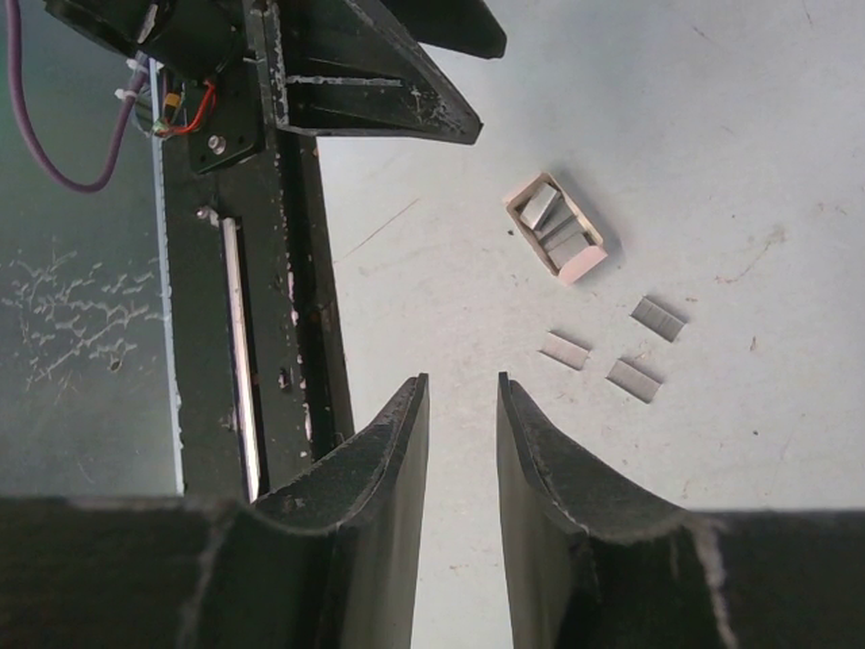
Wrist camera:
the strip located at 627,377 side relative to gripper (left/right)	Right.
